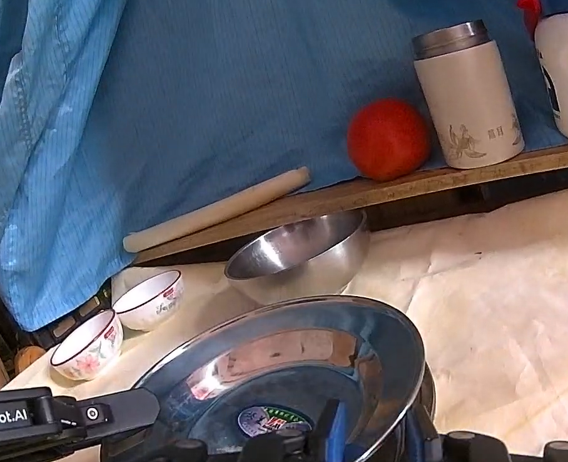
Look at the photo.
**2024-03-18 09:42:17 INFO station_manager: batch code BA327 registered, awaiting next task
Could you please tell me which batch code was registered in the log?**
The registered batch code is BA327.

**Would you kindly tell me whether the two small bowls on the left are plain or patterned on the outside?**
They are patterned.

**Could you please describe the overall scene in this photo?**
Several bowls, including a large shiny metal basin, sit on a pale covered surface in front of a wooden shelf. The shelf holds a rolling-pin-like rod, a round red object and a cream container with a metallic top. A blue cloth hangs behind it all, and black robot parts show along the bottom edge.

**Which is the more faraway one, the spot at pixel x=373, y=2 or the spot at pixel x=129, y=61?**
the spot at pixel x=129, y=61

**What's the depth of the tomato seen at x=386, y=139 in this frame? Answer in centimeters.**
roughly 36.7 cm

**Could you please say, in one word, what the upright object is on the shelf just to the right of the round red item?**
Flask

**What's the depth to the flask seen at x=465, y=97? Answer in centimeters.**
roughly 31.3 cm

